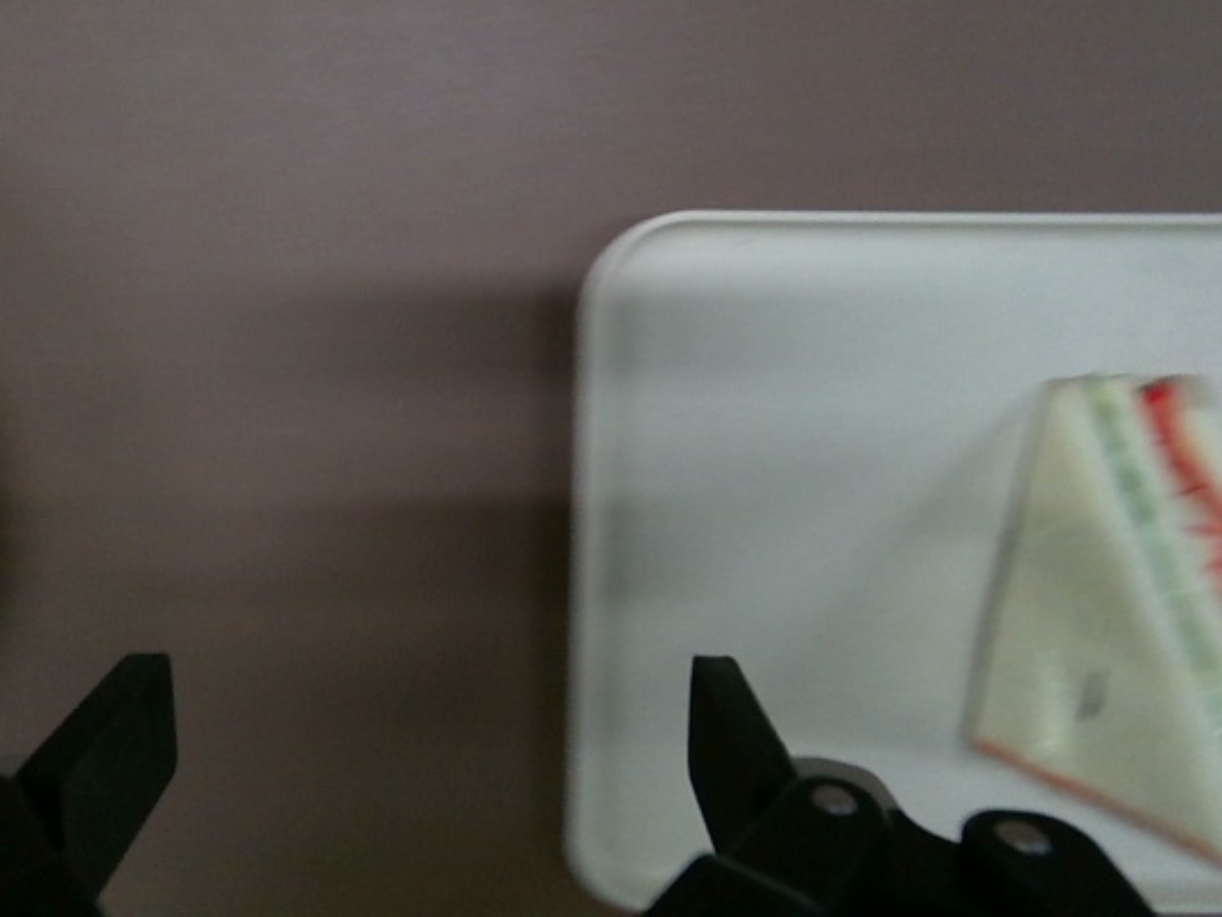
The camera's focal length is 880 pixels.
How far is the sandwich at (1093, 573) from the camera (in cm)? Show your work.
Physical size ≈ 15.5 cm
Edges: (1093, 376), (1093, 802)
Size in pixels = 802 - 376 = 426 px
Distance = focal length * physical size / size in pixels = 880 * 15.5 / 426 = 32.0 cm
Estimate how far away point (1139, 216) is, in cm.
28.6
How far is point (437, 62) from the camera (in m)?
0.28
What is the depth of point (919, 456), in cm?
30.5
